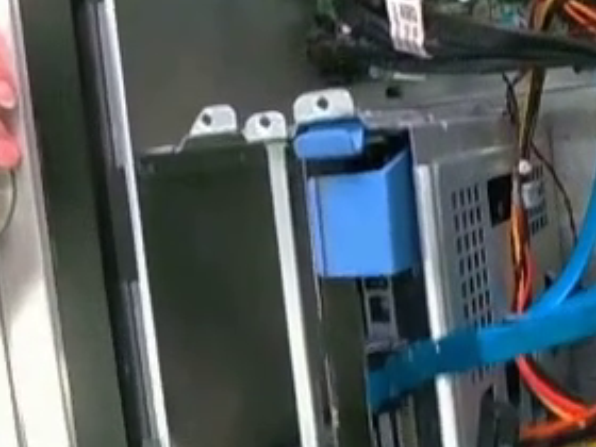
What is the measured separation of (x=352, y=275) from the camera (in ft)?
0.721

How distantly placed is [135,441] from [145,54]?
0.108 meters

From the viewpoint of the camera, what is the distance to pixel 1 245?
517 mm

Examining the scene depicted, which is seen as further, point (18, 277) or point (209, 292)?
point (18, 277)

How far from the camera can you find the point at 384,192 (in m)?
0.213

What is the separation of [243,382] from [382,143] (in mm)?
115

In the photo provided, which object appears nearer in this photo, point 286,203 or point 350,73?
point 286,203

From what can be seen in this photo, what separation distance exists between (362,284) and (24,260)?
0.332 m

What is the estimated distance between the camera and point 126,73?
9.38 inches

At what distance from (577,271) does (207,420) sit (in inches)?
5.07

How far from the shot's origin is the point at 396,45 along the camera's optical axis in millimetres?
282

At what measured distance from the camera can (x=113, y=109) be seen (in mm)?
238

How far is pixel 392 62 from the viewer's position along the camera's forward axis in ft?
0.954

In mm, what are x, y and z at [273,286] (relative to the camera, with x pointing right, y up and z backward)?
(-8, -24, -334)

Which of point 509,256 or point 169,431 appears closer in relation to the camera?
point 169,431

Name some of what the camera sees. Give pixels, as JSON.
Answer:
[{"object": "blue flat wire", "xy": [516, 337]}]

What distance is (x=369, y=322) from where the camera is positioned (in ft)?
0.735

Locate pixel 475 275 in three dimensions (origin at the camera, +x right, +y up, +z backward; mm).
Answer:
(52, -15, -246)
